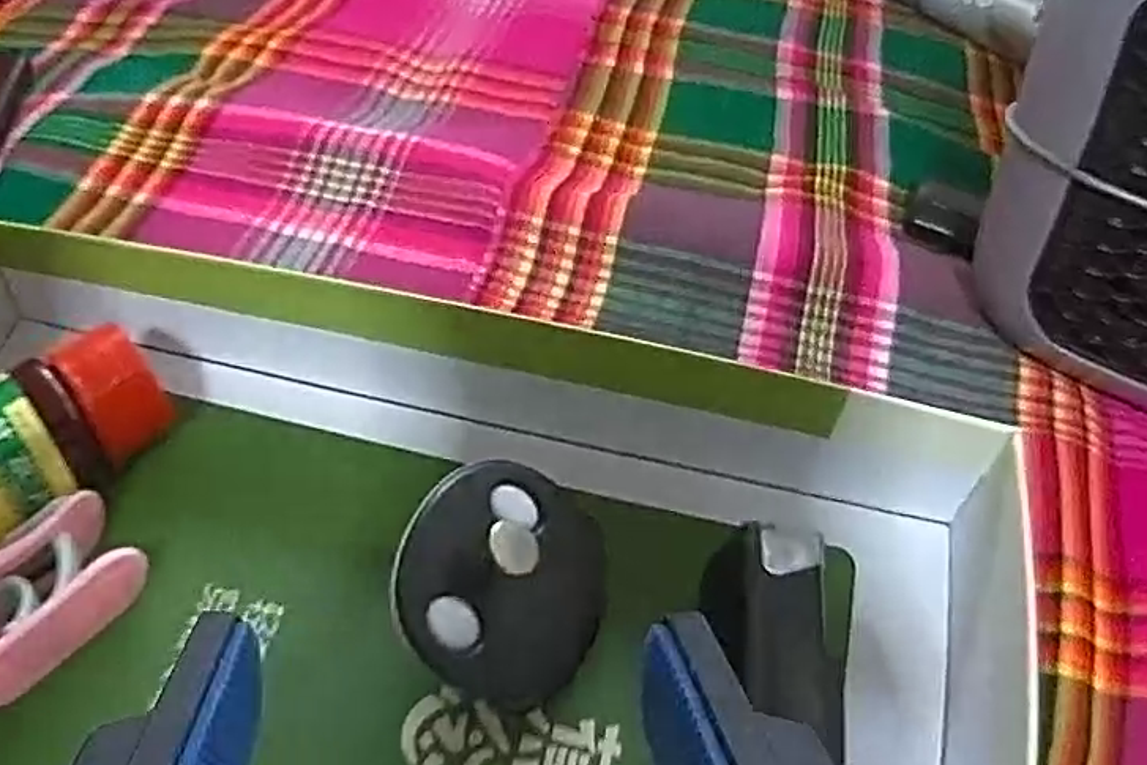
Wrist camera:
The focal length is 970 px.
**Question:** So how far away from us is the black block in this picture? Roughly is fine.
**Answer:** 15 cm

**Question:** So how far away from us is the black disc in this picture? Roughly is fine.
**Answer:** 16 cm

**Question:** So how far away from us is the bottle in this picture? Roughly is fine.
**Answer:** 18 cm

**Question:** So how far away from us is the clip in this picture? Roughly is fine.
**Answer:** 17 cm

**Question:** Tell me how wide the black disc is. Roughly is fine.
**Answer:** 4 cm

